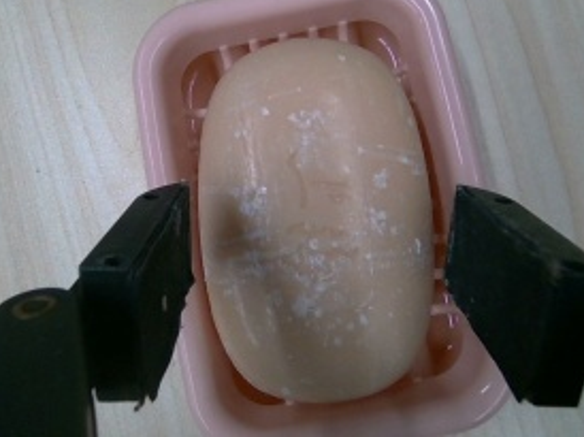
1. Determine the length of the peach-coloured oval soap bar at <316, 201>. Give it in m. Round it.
0.09m
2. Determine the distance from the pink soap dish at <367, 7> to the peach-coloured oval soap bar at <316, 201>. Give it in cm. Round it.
6cm
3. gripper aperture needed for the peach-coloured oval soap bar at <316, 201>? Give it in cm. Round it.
5cm
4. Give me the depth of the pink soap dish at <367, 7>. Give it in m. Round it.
0.12m
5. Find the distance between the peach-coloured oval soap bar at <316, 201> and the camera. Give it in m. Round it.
0.10m
